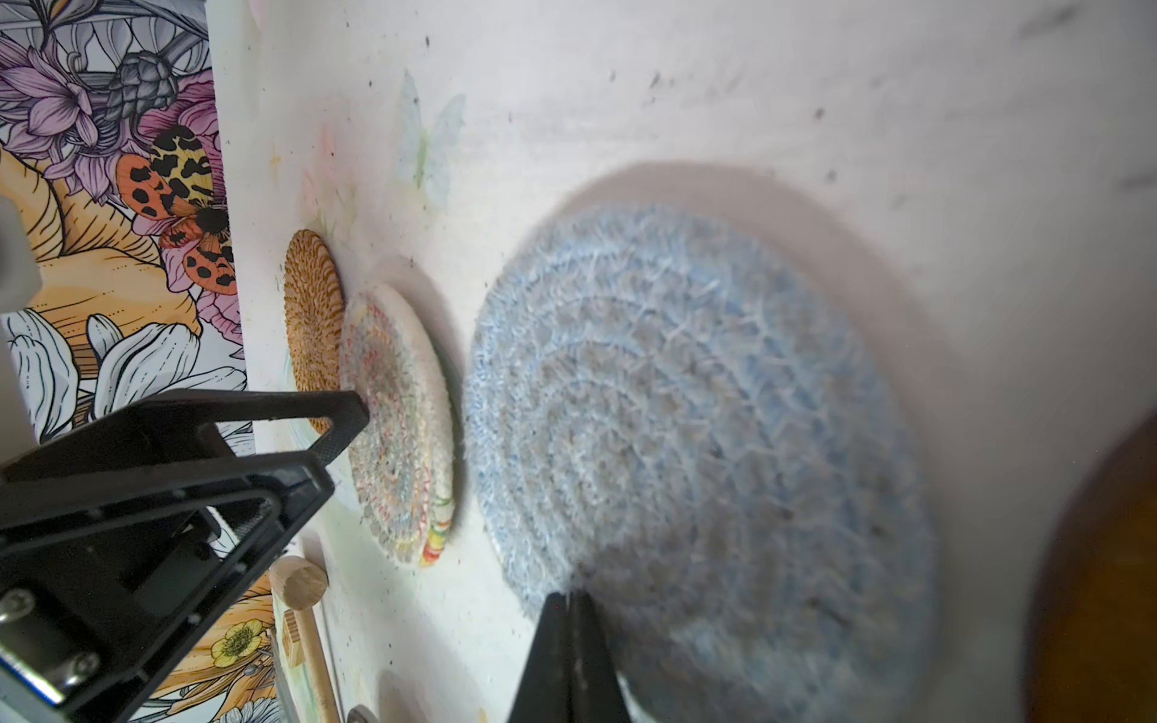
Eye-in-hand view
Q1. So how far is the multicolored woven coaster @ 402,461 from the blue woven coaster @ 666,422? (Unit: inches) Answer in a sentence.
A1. They're about 4.5 inches apart.

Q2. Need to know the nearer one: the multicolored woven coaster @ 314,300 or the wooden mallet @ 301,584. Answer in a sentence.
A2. The multicolored woven coaster is closer.

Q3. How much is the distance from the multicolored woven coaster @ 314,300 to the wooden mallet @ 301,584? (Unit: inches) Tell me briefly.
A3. Estimated: 7.6 inches.

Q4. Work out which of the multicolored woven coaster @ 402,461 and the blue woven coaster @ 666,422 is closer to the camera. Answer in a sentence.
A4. That's the blue woven coaster.

